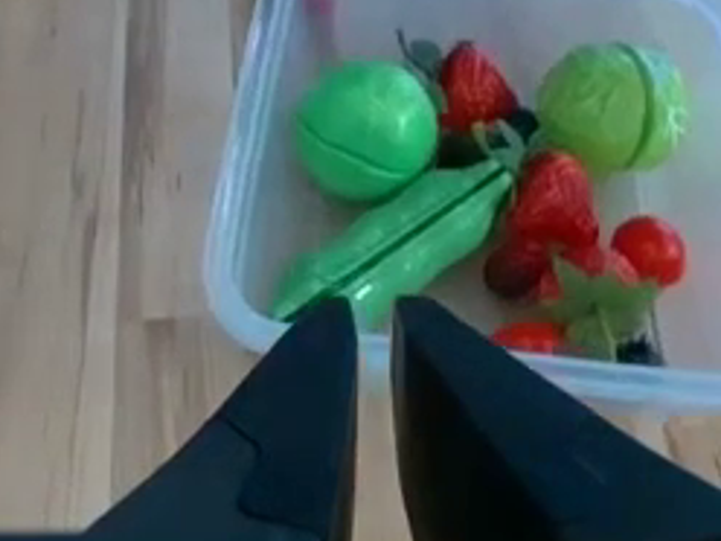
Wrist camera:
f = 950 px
Operator: please estimate depth for point (152,50)
Give it in inches.
Robot: 15.0 inches
Operator: Work out whether point (571,463) or point (39,359) is the more distant one.
Robot: Point (39,359)
Operator: Find the distance between point (18,519) and the camera. Give it in inches.
Robot: 11.5 inches
Operator: What's the range from the camera to point (280,123)? Give it in inches.
Robot: 14.6 inches
Operator: How far back from the lens is point (152,321)? Give it in inches.
Robot: 12.8 inches
Operator: Point (13,21): less than 30 inches from camera? Reply YES or NO.
Robot: YES
